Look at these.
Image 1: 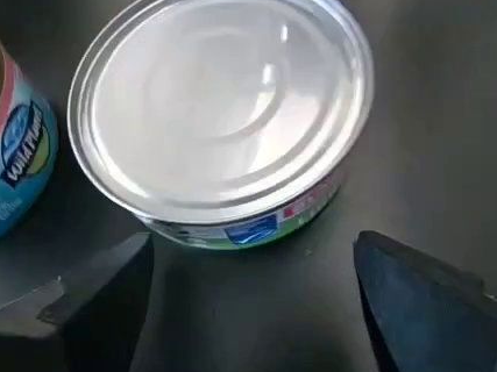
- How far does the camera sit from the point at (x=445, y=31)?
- Its depth is about 14.1 centimeters.
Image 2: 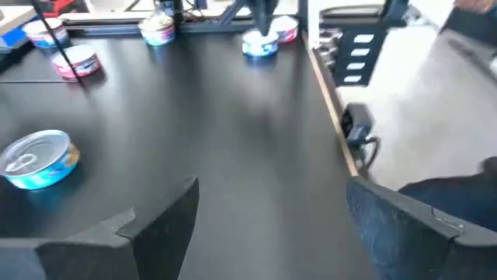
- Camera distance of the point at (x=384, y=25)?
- The point at (x=384, y=25) sits about 67.8 centimeters away.
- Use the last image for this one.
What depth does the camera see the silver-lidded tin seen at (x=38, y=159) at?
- 33.8 centimeters.
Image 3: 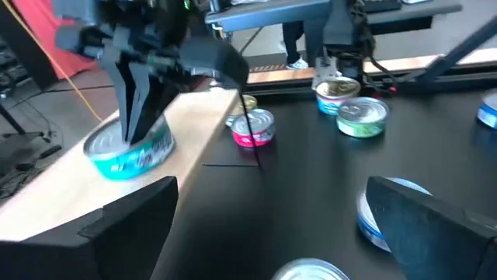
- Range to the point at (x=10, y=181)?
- About 218.4 centimeters.
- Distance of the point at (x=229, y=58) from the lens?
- Looks like 19.1 centimeters.
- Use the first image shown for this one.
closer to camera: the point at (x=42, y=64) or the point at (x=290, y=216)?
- Looks like the point at (x=290, y=216).
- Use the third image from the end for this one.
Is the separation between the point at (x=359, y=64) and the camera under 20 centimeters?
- Yep
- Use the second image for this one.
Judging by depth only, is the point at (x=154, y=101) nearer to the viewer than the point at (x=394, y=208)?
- Nope
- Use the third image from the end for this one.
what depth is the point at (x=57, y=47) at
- Roughly 16.1 centimeters.
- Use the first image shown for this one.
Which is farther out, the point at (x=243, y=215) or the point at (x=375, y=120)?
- Farther: the point at (x=375, y=120)
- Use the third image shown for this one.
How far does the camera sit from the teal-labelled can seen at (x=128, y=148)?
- About 23.6 centimeters from the camera.
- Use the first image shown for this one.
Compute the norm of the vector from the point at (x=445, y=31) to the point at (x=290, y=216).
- About 9.9 centimeters, straight-line.
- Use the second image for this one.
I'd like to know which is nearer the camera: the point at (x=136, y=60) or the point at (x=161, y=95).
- The nearer one is the point at (x=161, y=95).
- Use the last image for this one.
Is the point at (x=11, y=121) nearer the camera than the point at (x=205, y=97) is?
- Nope
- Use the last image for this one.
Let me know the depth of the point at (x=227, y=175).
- The camera is 45.0 centimeters from the point at (x=227, y=175).
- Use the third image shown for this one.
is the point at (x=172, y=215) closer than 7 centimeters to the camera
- Nope
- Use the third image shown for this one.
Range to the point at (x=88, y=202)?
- 23.8 centimeters or so.
